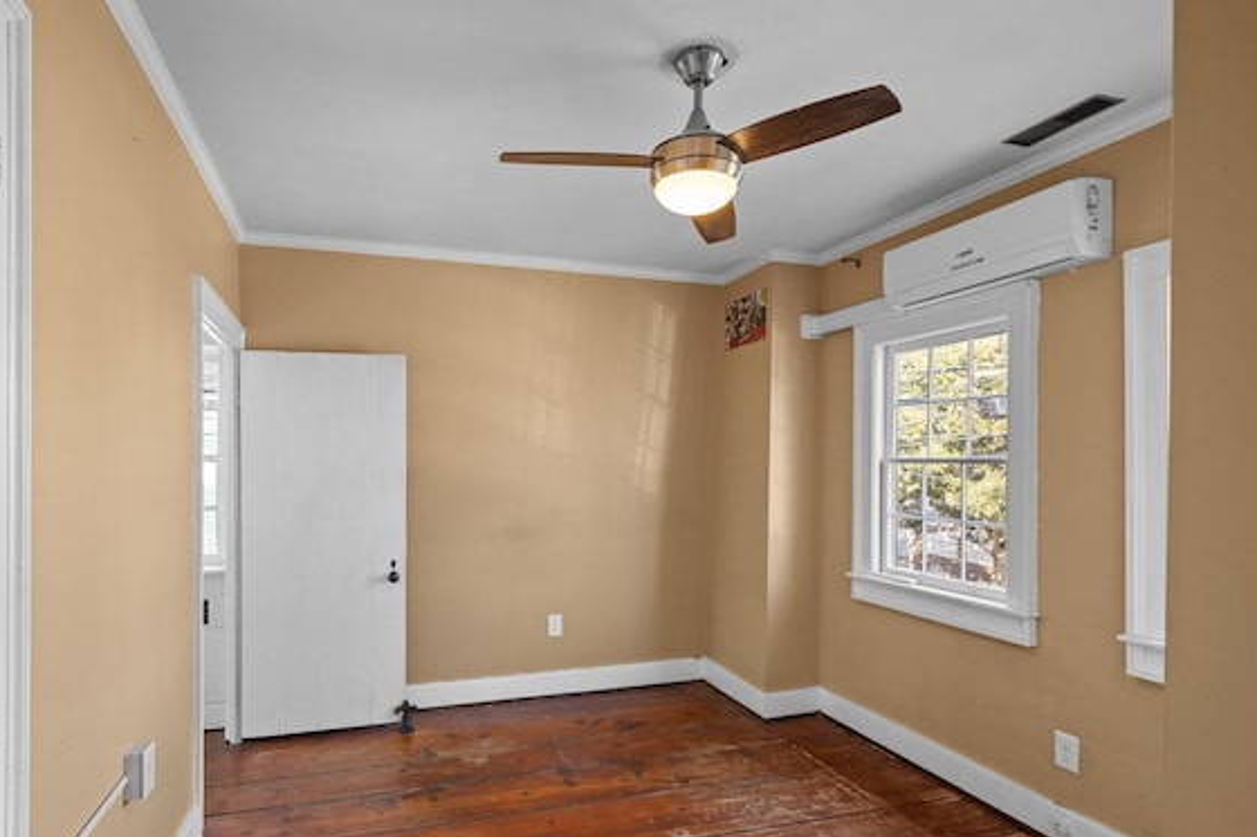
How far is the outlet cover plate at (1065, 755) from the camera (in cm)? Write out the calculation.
Opposite edges: (1067, 732), (1067, 771)
Physical size ≈ 14.5 cm
Size in the image = 771 − 732 = 39 px
Focal length ≈ 690 px
Depth = focal length × physical size ÷ size in the image = 690 × 14.5 ÷ 39 = 256.5 cm
